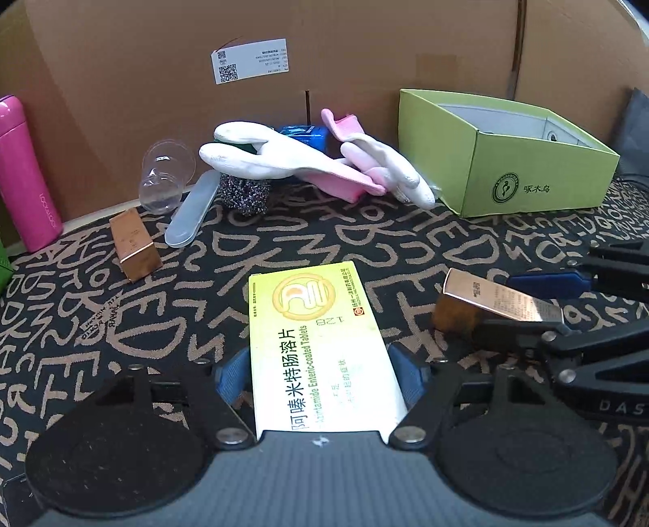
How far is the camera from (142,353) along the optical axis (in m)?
0.161

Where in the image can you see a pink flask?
[24,174]

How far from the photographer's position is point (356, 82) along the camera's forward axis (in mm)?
300

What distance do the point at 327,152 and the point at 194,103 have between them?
0.161 metres

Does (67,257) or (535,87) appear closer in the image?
(67,257)

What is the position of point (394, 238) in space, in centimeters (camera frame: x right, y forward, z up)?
(5.9, 23.6, 2.9)

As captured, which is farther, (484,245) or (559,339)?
(484,245)

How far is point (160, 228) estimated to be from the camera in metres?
0.256

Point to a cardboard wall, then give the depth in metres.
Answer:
[365, 41], 0.265 metres

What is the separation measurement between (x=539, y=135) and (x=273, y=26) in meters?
0.420

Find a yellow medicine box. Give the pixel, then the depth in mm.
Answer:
[316, 337], 141 mm

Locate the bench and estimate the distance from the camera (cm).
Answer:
(365,235), 24.0 cm

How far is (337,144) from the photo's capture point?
312mm

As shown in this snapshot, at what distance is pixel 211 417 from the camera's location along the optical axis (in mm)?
66

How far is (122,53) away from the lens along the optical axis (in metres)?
0.199

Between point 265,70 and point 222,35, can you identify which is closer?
point 222,35

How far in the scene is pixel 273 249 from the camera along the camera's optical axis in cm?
23.0

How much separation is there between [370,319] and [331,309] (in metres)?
0.020

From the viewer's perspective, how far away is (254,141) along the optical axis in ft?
0.848

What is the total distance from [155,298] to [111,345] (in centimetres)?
4.8

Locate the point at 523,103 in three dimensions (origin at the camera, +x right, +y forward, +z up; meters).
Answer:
(0.302, 0.319, 0.255)
